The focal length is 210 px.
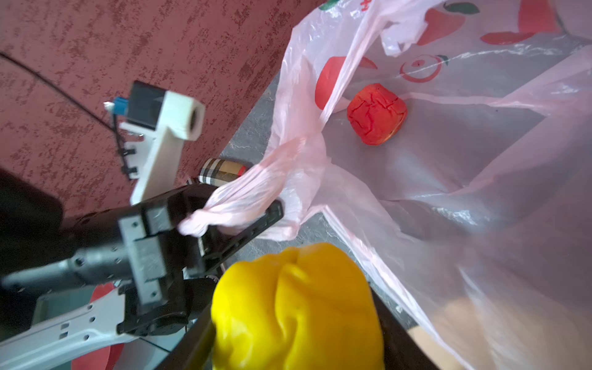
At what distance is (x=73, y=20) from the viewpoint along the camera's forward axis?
324 mm

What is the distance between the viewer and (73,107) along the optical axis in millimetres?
381

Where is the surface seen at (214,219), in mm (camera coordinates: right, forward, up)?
(-49, 132, -24)

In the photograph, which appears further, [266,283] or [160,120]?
[160,120]

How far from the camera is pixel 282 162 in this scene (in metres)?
0.14

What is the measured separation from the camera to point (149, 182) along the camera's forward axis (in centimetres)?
15.3

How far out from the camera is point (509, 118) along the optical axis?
23.2cm

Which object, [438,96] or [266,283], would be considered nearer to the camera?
[266,283]

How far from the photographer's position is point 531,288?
19.1 cm

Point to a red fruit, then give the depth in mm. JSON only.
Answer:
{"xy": [376, 114], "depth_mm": 262}

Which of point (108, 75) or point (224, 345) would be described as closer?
point (224, 345)

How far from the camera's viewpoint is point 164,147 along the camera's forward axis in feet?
0.51

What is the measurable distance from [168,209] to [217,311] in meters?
0.08

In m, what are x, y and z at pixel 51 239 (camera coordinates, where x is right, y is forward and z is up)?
(-0.169, 0.146, -0.040)

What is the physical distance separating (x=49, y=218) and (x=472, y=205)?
37.7 centimetres

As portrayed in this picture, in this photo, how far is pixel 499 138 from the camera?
23.3 cm

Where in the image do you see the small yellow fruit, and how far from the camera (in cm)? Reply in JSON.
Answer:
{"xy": [298, 307], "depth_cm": 7.0}

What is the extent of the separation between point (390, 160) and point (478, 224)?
11.8cm

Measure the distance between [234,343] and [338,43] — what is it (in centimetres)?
19.9
